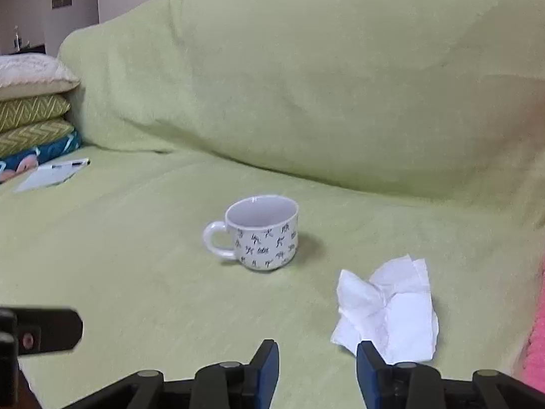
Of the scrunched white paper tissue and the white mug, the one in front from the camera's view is the scrunched white paper tissue.
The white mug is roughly 119 mm across.
